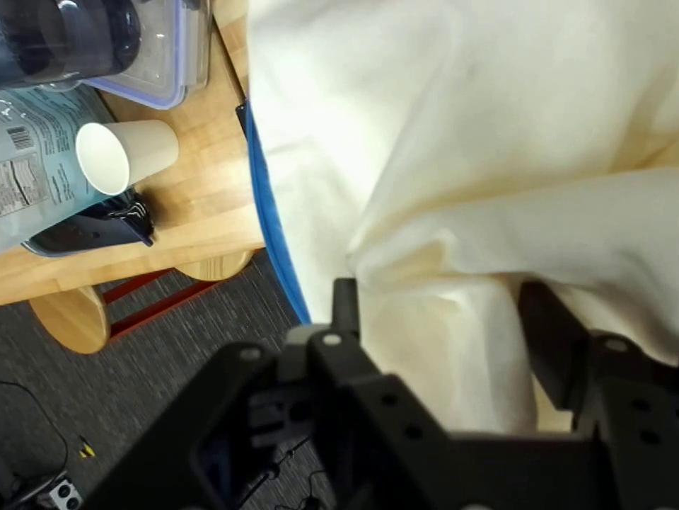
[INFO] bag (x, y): 532,142
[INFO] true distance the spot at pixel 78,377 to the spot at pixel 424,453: 3.87 meters
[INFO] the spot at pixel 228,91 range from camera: 0.59 meters
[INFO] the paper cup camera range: 0.58 meters
